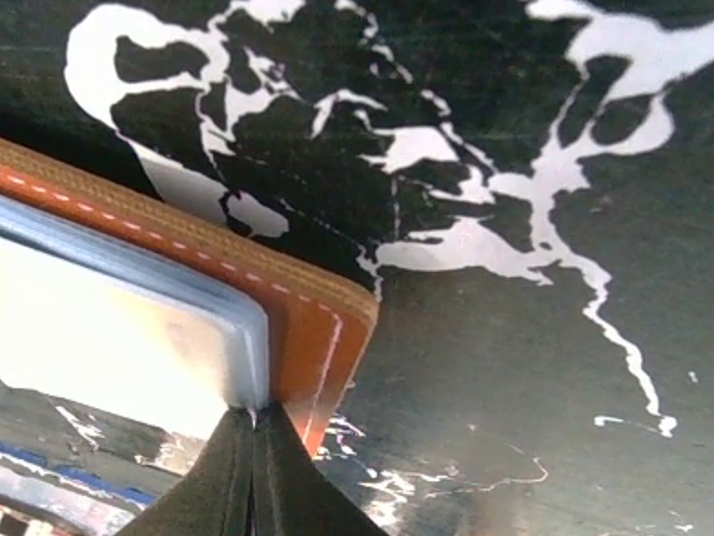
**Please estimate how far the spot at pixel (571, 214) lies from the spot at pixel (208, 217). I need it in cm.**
4.3 cm.

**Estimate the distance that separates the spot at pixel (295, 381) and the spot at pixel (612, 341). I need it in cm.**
4.9 cm.

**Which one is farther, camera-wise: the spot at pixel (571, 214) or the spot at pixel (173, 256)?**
The spot at pixel (173, 256).

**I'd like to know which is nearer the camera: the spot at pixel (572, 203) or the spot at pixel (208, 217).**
The spot at pixel (572, 203).

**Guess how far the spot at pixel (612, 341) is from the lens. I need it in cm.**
9.4 cm.

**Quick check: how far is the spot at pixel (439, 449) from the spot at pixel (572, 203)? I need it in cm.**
8.5 cm.

